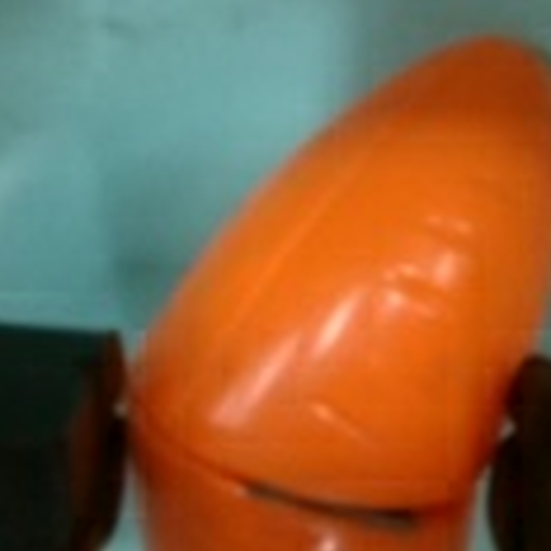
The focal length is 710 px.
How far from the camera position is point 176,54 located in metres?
0.08

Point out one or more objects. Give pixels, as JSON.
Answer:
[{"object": "orange toy carrot", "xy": [350, 284]}]

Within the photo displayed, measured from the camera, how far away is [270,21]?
7.8 centimetres

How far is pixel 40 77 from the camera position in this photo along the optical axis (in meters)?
0.07

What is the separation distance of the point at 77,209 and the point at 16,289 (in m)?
0.01

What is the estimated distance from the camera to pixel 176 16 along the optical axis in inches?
3.04

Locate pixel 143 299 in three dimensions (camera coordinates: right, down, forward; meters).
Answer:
(-0.015, 0.003, 0.085)

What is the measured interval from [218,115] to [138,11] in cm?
1.3

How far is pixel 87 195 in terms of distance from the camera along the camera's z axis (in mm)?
82

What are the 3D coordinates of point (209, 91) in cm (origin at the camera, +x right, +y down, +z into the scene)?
(-0.7, -2.0, 8.0)

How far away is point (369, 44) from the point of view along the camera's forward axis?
0.259 feet

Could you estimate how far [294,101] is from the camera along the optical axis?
8.1 cm

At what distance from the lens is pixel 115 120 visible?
0.262 feet
